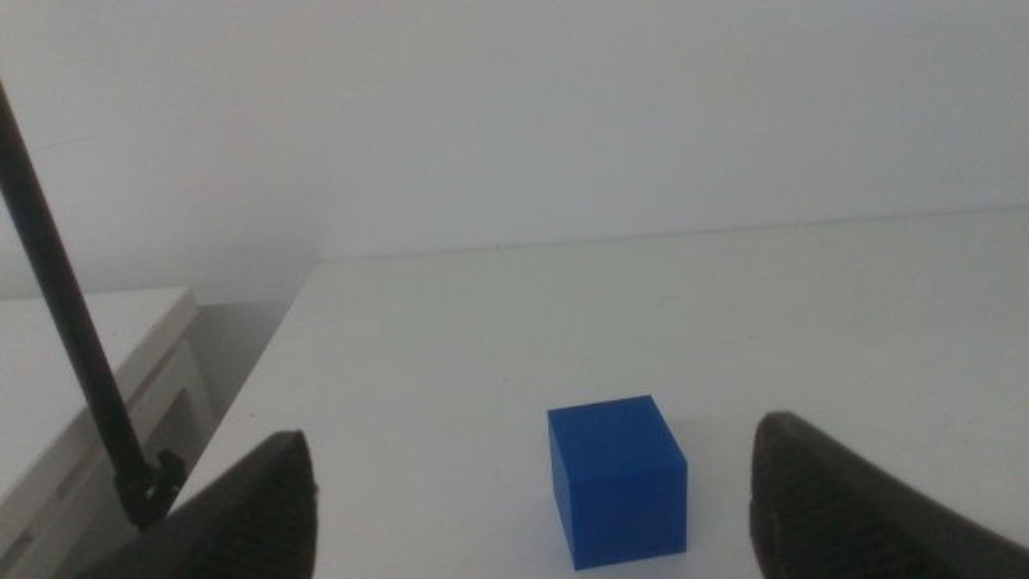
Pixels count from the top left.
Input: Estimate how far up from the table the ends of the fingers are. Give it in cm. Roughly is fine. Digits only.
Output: 17
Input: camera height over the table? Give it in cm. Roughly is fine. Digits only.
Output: 25
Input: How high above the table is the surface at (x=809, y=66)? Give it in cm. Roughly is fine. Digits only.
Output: 13
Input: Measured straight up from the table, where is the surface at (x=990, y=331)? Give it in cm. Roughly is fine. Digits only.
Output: 0
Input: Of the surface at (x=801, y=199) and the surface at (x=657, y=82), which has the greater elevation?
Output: surface at (x=657, y=82)
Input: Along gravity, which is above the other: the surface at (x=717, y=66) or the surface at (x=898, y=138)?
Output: surface at (x=717, y=66)
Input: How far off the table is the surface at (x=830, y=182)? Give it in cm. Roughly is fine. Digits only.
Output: 4
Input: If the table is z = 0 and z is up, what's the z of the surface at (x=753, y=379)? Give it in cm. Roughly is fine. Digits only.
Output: 0
